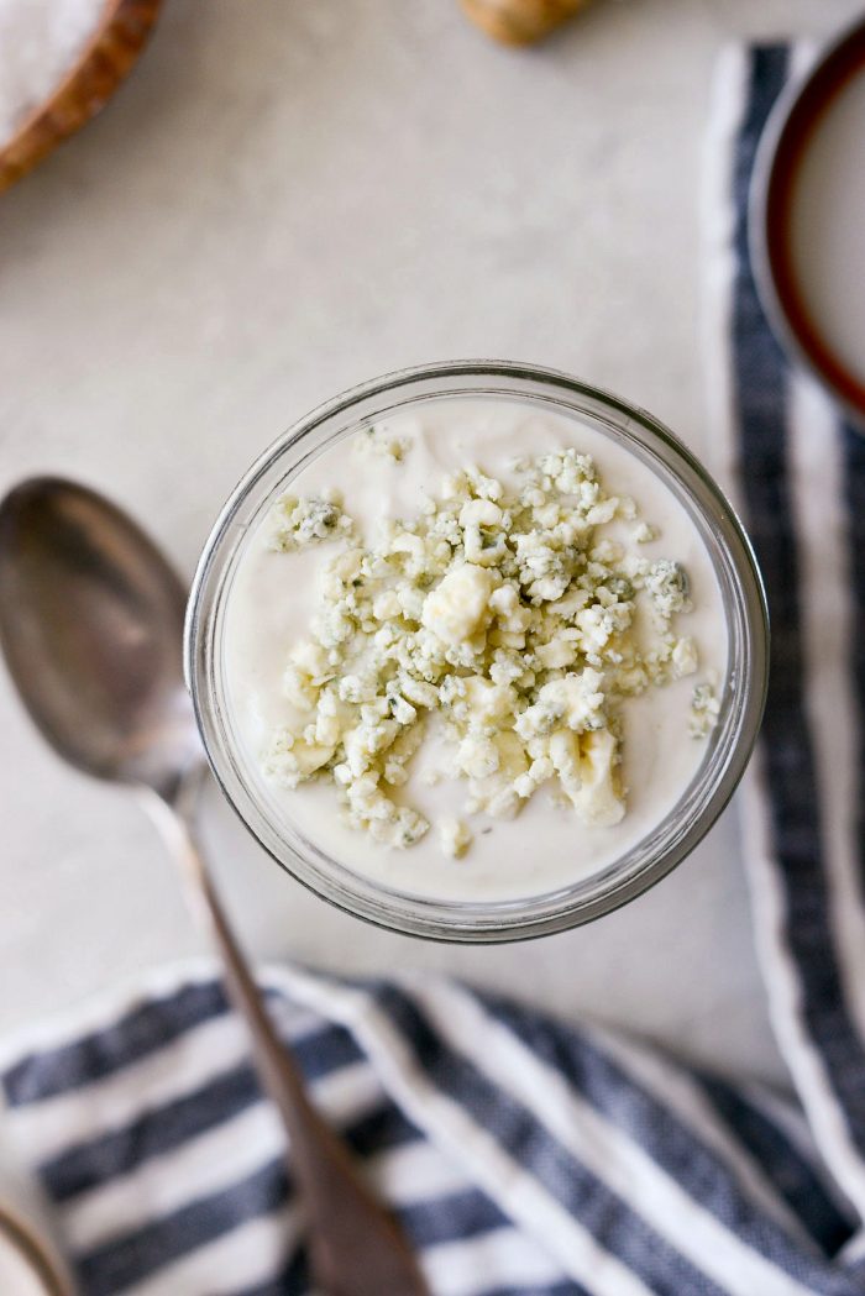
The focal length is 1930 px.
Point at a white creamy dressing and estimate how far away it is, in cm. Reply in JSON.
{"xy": [540, 822], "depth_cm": 28.7}
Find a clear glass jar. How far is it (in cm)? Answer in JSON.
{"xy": [734, 688], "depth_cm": 29.8}
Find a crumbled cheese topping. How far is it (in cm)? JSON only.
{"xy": [481, 646], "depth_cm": 27.6}
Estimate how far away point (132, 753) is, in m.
0.355
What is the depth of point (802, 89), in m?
0.343
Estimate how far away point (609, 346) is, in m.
0.357
